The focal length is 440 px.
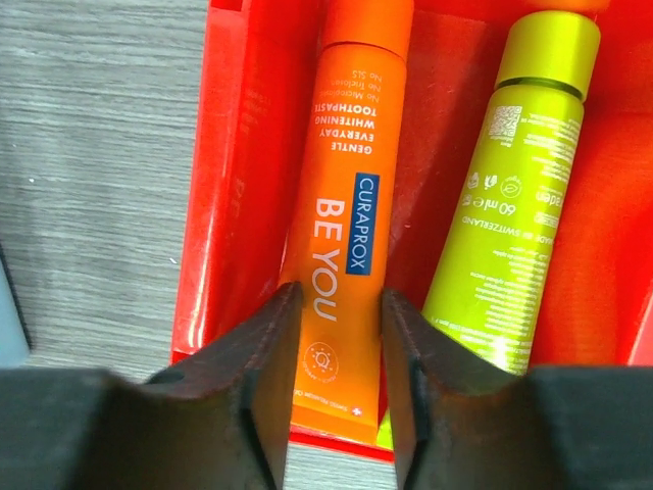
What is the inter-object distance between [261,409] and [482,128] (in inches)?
4.86

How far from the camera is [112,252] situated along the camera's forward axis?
0.648ft

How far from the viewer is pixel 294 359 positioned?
4.53 inches

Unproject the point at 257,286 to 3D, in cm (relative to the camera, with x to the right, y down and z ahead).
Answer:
(-2.1, 1.3, 13.8)

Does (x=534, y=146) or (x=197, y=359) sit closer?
(x=197, y=359)

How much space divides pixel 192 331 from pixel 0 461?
0.08 meters

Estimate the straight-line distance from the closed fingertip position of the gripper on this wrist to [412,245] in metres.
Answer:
0.05

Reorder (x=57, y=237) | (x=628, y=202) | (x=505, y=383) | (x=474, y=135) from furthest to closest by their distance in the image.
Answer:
(x=57, y=237)
(x=474, y=135)
(x=628, y=202)
(x=505, y=383)

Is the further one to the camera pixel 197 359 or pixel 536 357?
pixel 536 357

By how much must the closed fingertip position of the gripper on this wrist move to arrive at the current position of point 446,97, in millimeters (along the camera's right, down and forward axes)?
(41, -73, 15)

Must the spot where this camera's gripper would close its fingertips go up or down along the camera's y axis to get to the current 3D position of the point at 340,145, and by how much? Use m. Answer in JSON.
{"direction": "up", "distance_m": 0.047}

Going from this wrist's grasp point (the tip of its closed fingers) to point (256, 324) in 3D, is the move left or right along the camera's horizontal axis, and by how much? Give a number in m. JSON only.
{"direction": "left", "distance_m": 0.021}

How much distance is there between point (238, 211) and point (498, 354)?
0.307 feet

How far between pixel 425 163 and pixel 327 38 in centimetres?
6.2

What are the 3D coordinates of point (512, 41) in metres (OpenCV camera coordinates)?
(0.063, -0.068, 0.145)

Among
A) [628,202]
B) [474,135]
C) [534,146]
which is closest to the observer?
[628,202]

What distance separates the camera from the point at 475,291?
5.55 inches

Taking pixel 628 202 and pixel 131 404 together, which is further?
pixel 628 202

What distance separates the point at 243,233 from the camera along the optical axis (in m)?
0.12

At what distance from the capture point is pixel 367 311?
13.3 centimetres

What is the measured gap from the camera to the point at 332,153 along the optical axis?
0.13 m

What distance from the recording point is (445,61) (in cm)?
16.2

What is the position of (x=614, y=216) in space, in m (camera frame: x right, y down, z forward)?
(0.081, -0.008, 0.118)

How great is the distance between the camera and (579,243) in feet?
0.44

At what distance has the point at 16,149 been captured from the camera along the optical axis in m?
0.19

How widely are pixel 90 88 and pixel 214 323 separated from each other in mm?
128

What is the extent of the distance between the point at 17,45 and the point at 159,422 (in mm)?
202
